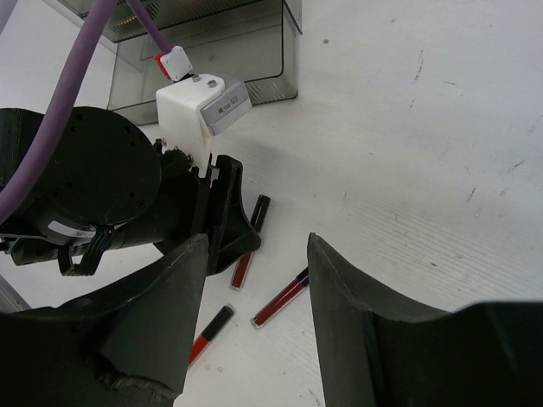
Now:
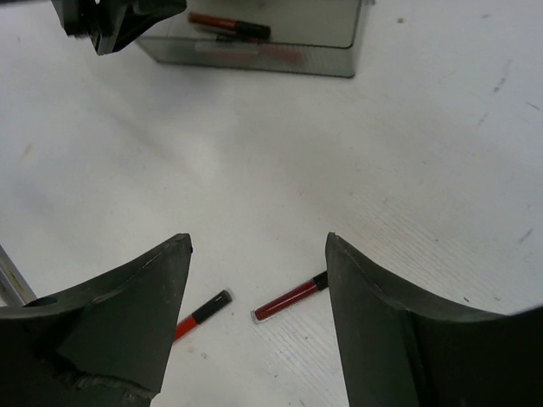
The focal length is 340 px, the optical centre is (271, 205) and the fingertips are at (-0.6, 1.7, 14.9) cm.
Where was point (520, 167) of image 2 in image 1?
[451, 137]
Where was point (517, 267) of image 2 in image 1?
[469, 224]
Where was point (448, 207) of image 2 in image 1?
[399, 187]
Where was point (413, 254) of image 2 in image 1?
[379, 235]
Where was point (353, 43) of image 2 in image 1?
[283, 70]
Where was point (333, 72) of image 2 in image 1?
[279, 97]
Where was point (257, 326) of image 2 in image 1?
[258, 331]
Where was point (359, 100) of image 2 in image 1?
[305, 115]
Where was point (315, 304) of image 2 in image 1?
[304, 300]
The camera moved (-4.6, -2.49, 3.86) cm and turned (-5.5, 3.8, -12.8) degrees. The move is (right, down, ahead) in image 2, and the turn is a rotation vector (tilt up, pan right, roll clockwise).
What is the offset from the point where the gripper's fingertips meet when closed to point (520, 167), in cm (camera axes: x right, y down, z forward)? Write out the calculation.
Match in image 1: (451, 137)
Lens distortion: small
Without the rotation = (451, 137) rotated by (5.5, -3.8, 12.8) degrees = (440, 144)
Parallax in x = 440 − 520 = -80 px
Pixels from centre = 440 − 271 = 169 px
Depth = (focal length × move right − pixels from centre × move ahead) ÷ parallax = (340 × (-4.6) − 169 × 3.86) ÷ (-80) = (-1564 − 652.34) ÷ (-80) = -2216.34 ÷ (-80) = 27.7 cm
Right of the camera ≈ 20.6 cm
Down from the camera ≈ -3.2 cm
Offset = (right, down, depth) − fingertips = (20.6, -3.2, 27.7) − (-0.6, 1.7, 14.9) = (21.2, -4.9, 12.8) cm
Between the fingers? no
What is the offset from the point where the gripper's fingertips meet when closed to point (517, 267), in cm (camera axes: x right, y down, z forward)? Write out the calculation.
Match in image 1: (469, 224)
Lens distortion: small
Without the rotation = (469, 224) rotated by (5.5, -3.8, 12.8) degrees = (434, 231)
Parallax in x = 434 − 517 = -83 px
Pixels from centre = 434 − 271 = 163 px
Depth = (focal length × move right − pixels from centre × move ahead) ÷ parallax = (340 × (-4.6) − 163 × 3.86) ÷ (-83) = (-1564 − 629.18) ÷ (-83) = -2193.18 ÷ (-83) = 26.4 cm
Right of the camera ≈ 19.4 cm
Down from the camera ≈ 4.9 cm
Offset = (right, down, depth) − fingertips = (19.4, 4.9, 26.4) − (-0.6, 1.7, 14.9) = (20.0, 3.2, 11.5) cm
Between the fingers? no
